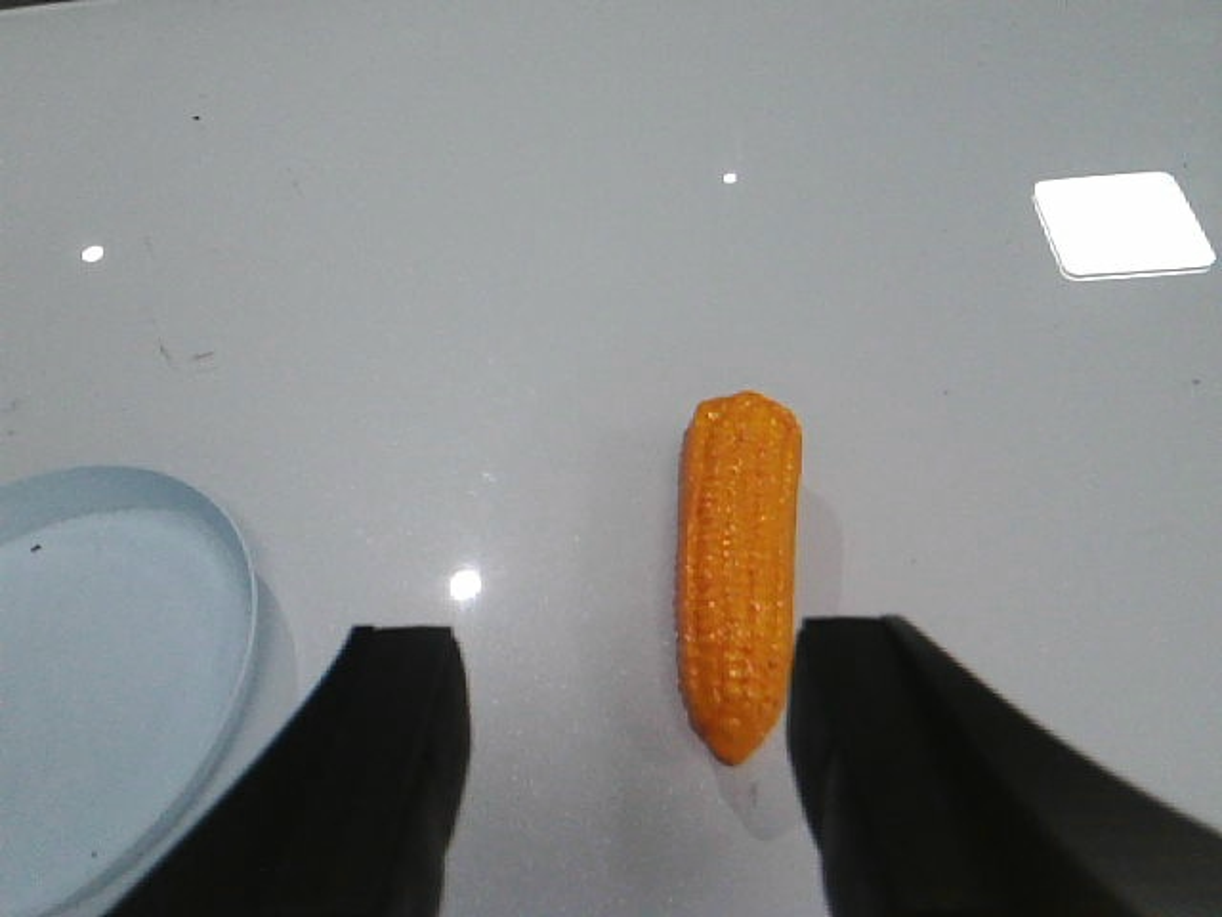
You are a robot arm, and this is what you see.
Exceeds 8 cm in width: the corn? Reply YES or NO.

NO

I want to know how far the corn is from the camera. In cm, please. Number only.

34.8

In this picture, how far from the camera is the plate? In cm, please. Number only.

38.0

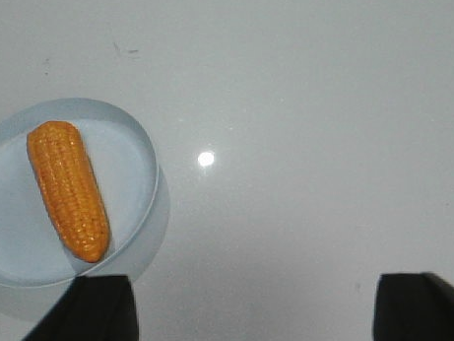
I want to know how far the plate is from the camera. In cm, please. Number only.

42.2

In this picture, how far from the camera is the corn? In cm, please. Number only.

39.7

